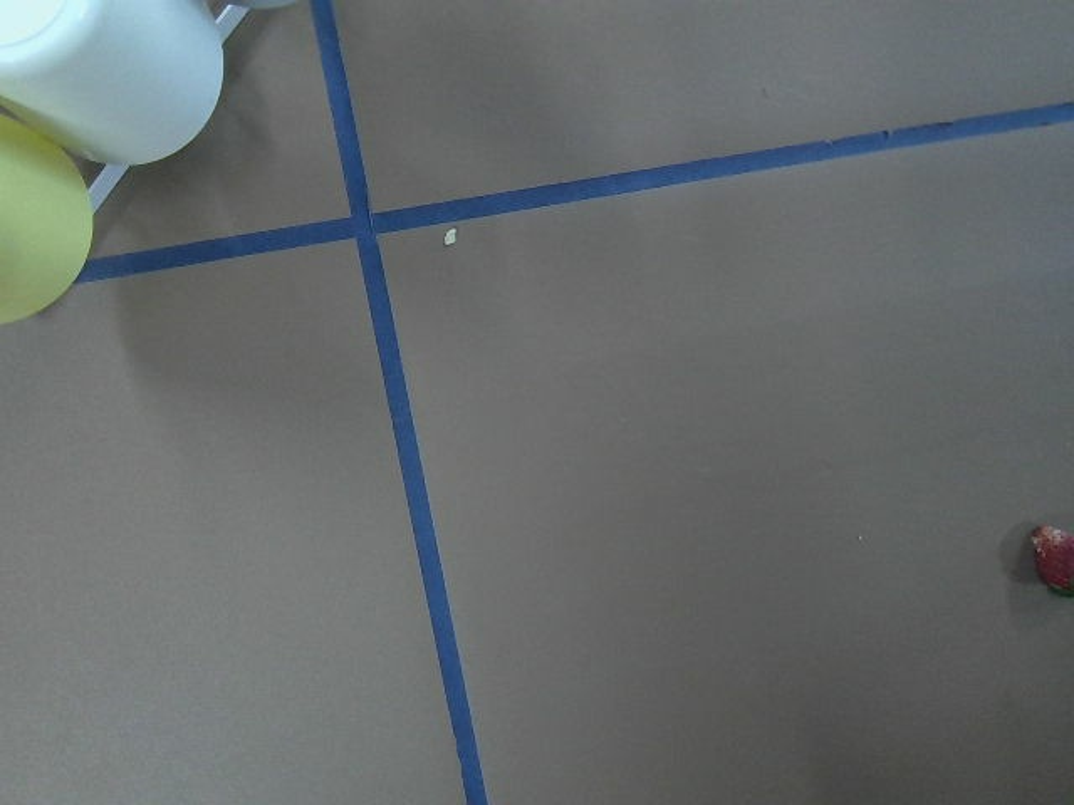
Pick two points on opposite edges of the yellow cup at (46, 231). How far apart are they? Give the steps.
Real span: about 5.7 cm
Edge pixels: (46, 140), (46, 306)
Span in pixels = 306 - 140 = 166 px
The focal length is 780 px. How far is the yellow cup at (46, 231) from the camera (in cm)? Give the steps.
Depth = focal length * real span / span in pixels = 780 * 5.7 / 166 = 26.8 cm
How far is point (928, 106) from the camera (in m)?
0.40
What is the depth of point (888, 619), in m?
0.41
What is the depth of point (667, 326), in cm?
38.9
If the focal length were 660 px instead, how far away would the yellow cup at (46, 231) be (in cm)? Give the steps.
Depth = focal length * real span / span in pixels = 660 * 5.7 / 166 = 22.7 cm
